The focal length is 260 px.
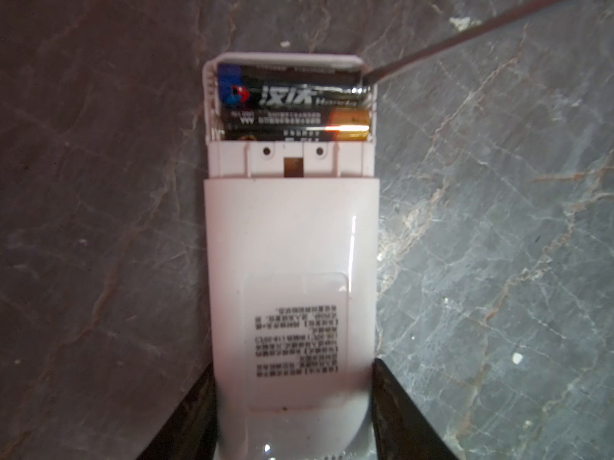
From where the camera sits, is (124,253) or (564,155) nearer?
(124,253)

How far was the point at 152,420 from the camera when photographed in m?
0.093

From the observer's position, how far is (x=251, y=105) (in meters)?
0.075

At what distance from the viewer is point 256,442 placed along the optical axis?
81 mm

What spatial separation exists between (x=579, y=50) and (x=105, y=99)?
0.552 ft

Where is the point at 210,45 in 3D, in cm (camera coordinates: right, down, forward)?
(-3.1, -5.6, 8.2)

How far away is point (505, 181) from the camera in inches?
4.10

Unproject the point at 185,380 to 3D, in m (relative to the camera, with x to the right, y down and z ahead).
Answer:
(-0.045, 0.051, 0.093)

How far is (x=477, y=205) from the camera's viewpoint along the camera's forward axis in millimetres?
104

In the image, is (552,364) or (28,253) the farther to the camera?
(552,364)

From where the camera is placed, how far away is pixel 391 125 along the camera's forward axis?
0.310 ft

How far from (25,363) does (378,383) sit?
0.119 metres

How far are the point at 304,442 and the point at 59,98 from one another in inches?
5.06

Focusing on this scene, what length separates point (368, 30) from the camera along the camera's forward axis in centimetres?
8.9

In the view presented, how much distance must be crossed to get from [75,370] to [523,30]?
195mm

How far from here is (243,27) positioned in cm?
8.3
